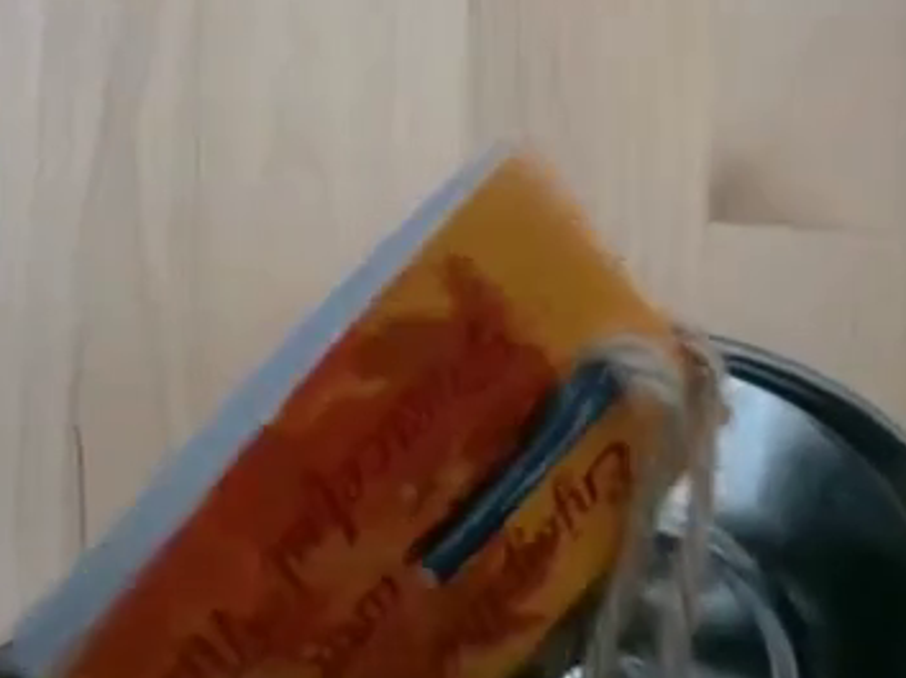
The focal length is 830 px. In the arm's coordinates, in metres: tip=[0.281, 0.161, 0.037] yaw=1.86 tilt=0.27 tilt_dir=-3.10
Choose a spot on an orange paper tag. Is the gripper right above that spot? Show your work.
Orange paper tag: pixel (367, 551)
Spot straight below the gripper: (581, 573)
Gap right in the image ~ -0.024 m
Gap up in the image ~ 0.015 m
Image right, in the arm's axes = (cos(yaw), sin(yaw)) = (cos(1.86), sin(1.86)) = (-0.285, 0.958)
Image up, in the arm's axes = (-sin(yaw), cos(yaw)) = (-0.958, -0.285)
Move = gap right * image right + gap up * image up = -0.024 * (-0.285, 0.958) + 0.015 * (-0.958, -0.285) = (-0.008, -0.027) m
Target = tip + move = (0.281, 0.161) + (-0.008, -0.027) = (0.273, 0.134) m
Length of the move = sqrt((-0.008)**2 + (-0.027)**2) = 0.028 m
Lined up (within 0.02 m)? 0.028 >= 0.02, so no
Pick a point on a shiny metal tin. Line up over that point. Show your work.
Shiny metal tin: pixel (761, 666)
Spot straight below the gripper: (581, 573)
Gap right in the image ~ 0.012 m
Gap up in the image ~ 0.001 m
Image right, in the arm's axes = (cos(yaw), sin(yaw)) = (cos(1.86), sin(1.86)) = (-0.285, 0.958)
Image up, in the arm's axes = (-sin(yaw), cos(yaw)) = (-0.958, -0.285)
Move = gap right * image right + gap up * image up = 0.012 * (-0.285, 0.958) + 0.001 * (-0.958, -0.285) = (-0.004, 0.011) m
Target = tip + move = (0.281, 0.161) + (-0.004, 0.011) = (0.277, 0.172) m
Length of the move = sqrt((-0.004)**2 + 0.011**2) = 0.012 m
Lined up to begin with (within 0.02 m)? 0.012 < 0.02, so yes
